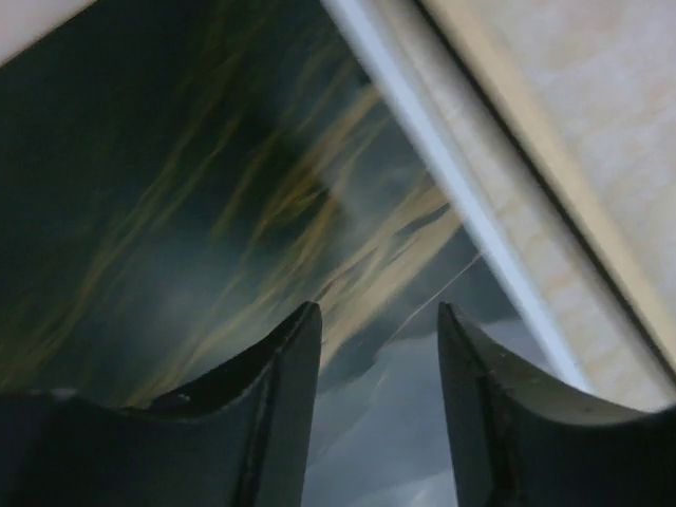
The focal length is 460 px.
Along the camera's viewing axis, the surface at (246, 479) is 6.9cm out.
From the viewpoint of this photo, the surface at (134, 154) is 20.1cm away.
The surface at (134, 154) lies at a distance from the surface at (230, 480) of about 17.2cm.
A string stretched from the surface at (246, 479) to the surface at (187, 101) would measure 17.1cm.
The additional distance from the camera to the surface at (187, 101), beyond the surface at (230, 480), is 13.7cm.
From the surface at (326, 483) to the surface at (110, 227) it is 17.8cm.
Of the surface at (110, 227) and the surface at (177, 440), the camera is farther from the surface at (110, 227).
